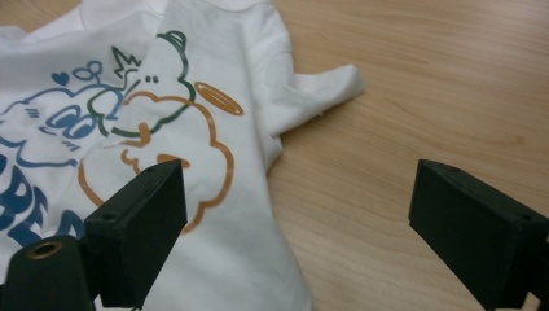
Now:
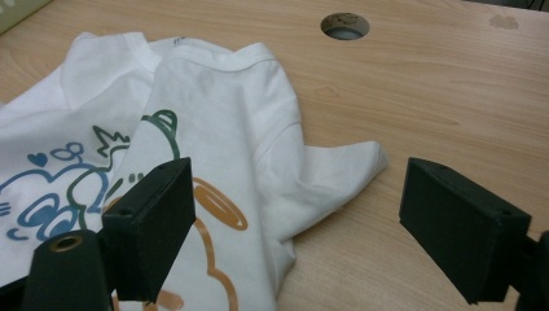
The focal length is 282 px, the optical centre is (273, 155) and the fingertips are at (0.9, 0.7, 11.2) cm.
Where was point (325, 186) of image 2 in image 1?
[309, 93]
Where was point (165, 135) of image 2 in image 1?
[176, 49]
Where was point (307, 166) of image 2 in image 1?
[295, 83]
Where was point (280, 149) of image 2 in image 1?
[273, 67]
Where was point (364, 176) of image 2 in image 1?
[343, 89]
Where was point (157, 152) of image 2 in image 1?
[169, 60]
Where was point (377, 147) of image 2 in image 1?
[355, 69]
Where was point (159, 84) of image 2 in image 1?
[171, 13]
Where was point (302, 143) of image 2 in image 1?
[292, 67]
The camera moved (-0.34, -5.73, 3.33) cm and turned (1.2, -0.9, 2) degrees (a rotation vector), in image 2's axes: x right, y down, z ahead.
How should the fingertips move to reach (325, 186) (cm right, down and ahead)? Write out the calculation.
Match in image 1: (309, 93)
Lens distortion: small
With the camera's turn undone = (309, 93) rotated by (-1.2, 0.9, -2) degrees = (311, 98)
Parallax in y = 98 - 186 = -88 px
Pixels from centre = 98 - 155 = -57 px
Depth = (focal length · move down - pixels from centre · move ahead) / parallax = (282 · (-5.73) - (-57) · 3.33) / (-88) = (-1615.86 - (-189.81)) / (-88) = -1426.05 / (-88) = 16.2 cm
Right of the camera = (x - centre x) · depth / focal length = (325 - 273) · 16.2 / 282 = 3.0 cm
Down from the camera = (y - centre y) · depth / focal length = (186 - 155) · 16.2 / 282 = 1.8 cm
From the fingertips = (right, down, depth) - fingertips = (3.0, 1.8, 16.2) - (0.9, 0.7, 11.2) = (2.1, 1.1, 5.0) cm
If I closed now, would that point be between the fingertips? no
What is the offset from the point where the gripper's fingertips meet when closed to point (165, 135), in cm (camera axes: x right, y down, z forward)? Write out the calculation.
Match in image 1: (176, 49)
Lens distortion: small
With the camera's turn undone = (176, 49) rotated by (-1.2, 0.9, -2) degrees = (178, 60)
Parallax in y = 60 - 135 = -75 px
Pixels from centre = 60 - 155 = -95 px
Depth = (focal length · move down - pixels from centre · move ahead) / parallax = (282 · (-5.73) - (-95) · 3.33) / (-75) = (-1615.86 - (-316.35)) / (-75) = -1299.51 / (-75) = 17.3 cm
Right of the camera = (x - centre x) · depth / focal length = (165 - 273) · 17.3 / 282 = -6.6 cm
Down from the camera = (y - centre y) · depth / focal length = (135 - 155) · 17.3 / 282 = -1.2 cm
From the fingertips = (right, down, depth) - fingertips = (-6.6, -1.2, 17.3) - (0.9, 0.7, 11.2) = (-7.5, -1.9, 6.1) cm
If I closed now, would that point be between the fingertips? no
